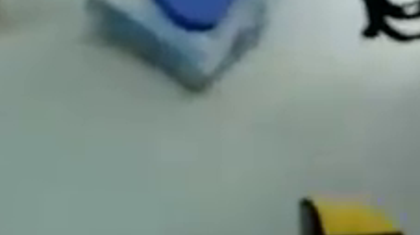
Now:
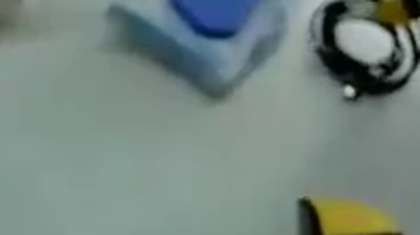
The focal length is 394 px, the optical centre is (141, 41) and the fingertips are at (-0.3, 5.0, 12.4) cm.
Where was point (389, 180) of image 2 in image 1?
[372, 173]
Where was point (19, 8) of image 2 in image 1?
out of view
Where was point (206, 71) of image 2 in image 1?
[185, 63]
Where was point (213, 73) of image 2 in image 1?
[192, 66]
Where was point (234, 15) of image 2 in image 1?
[214, 7]
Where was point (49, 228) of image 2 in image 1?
[32, 224]
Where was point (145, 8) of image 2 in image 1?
[124, 0]
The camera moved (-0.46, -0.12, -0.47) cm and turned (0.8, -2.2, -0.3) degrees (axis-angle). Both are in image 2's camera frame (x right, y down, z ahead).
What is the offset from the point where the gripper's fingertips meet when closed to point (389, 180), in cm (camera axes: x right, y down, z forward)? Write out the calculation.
Match in image 1: (372, 173)
Lens distortion: too large to triangulate
Estimated depth ~ 22.3 cm
Right of the camera ~ 17.4 cm
Down from the camera ~ 9.7 cm
Offset = (right, down, depth) - fingertips = (17.4, 9.7, 22.3) - (-0.3, 5.0, 12.4) = (17.7, 4.7, 9.9) cm
Would closing now pinch that exact spot? no
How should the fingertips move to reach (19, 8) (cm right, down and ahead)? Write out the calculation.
Match in image 1: out of view, so can't triangulate
Estimated depth ~ 28.9 cm
Right of the camera ~ -9.2 cm
Down from the camera ~ -2.5 cm
Offset = (right, down, depth) - fingertips = (-9.2, -2.5, 28.9) - (-0.3, 5.0, 12.4) = (-8.9, -7.5, 16.5) cm
Would closing now pinch that exact spot? no
